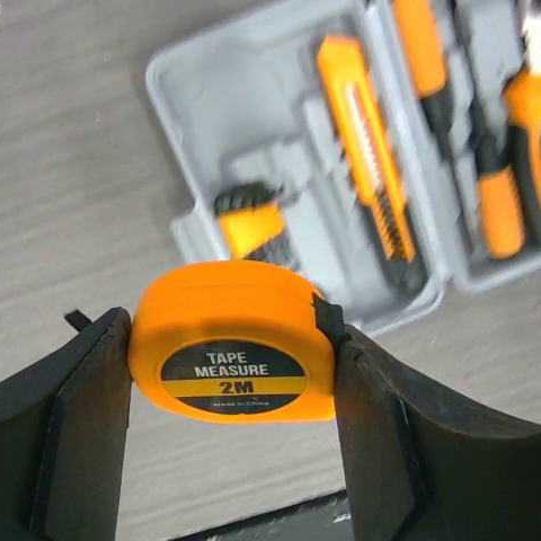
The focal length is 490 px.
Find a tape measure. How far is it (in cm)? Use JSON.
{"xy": [238, 326], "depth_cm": 11.7}
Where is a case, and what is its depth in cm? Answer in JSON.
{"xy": [234, 87], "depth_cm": 27.9}
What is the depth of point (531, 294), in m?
0.34
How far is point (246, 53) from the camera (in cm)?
27.3
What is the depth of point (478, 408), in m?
0.08
